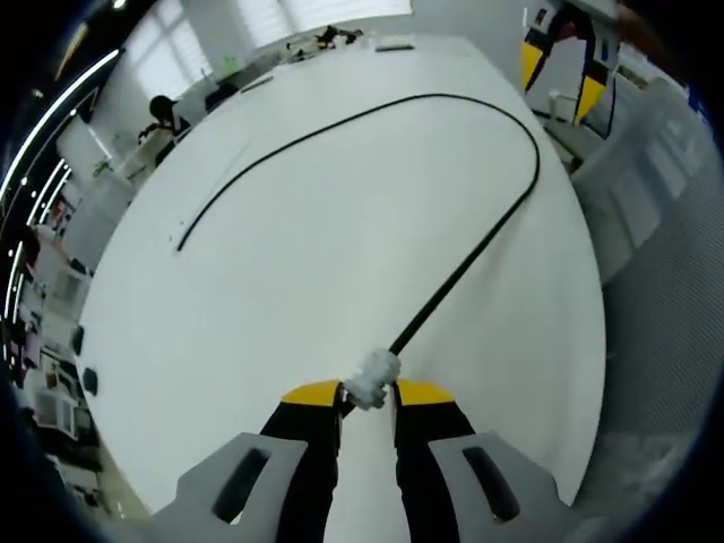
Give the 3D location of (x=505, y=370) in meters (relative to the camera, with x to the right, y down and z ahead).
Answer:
(0.109, 0.076, 0.154)

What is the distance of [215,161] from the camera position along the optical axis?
0.411m

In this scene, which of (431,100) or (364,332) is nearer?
(364,332)

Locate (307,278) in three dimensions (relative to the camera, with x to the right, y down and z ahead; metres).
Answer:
(-0.056, 0.005, 0.225)

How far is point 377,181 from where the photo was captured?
0.268 meters

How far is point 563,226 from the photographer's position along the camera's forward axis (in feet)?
0.645

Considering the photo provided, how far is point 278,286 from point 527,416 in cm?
25.4

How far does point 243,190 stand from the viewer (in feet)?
1.048

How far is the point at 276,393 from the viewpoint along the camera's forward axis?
17.8 centimetres

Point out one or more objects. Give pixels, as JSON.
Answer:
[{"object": "white cable gland", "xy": [371, 377]}]

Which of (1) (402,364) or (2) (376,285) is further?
(2) (376,285)

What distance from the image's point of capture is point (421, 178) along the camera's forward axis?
259mm

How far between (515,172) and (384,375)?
0.288 meters

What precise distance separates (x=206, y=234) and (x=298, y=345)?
0.759 feet

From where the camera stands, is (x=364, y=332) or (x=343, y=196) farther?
(x=343, y=196)

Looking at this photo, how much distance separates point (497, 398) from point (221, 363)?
9.94 inches

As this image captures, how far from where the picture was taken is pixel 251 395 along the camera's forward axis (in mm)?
180

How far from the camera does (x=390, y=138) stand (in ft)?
1.011
